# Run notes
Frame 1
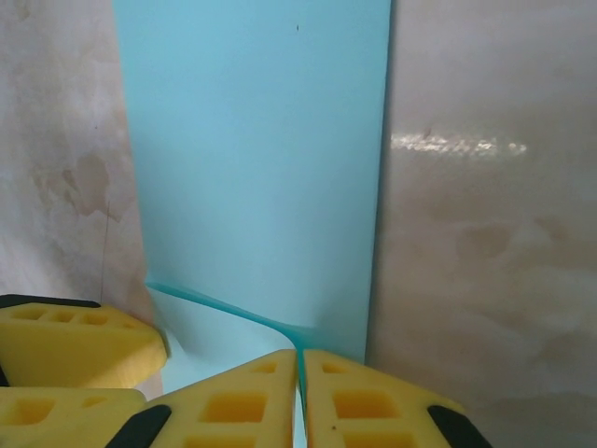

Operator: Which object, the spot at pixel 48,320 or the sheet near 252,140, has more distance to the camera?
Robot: spot at pixel 48,320
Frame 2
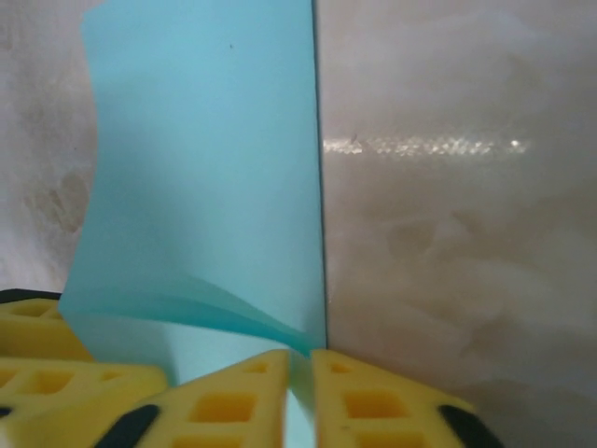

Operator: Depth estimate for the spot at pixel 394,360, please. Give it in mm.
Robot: 84
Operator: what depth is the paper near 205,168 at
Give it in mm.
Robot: 101
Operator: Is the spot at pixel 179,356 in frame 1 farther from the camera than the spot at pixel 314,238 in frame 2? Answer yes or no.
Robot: yes
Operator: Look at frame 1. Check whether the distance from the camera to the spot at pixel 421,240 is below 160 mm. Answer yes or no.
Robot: yes
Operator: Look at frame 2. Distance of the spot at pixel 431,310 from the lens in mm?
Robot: 76
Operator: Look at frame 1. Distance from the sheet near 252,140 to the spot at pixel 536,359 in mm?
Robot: 81
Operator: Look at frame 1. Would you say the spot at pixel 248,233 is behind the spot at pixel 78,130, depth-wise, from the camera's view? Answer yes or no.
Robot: no
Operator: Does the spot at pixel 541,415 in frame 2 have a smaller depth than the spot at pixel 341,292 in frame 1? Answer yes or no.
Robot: yes
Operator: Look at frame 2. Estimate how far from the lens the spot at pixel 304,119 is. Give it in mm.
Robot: 82
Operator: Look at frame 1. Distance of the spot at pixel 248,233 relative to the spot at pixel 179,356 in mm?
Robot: 68
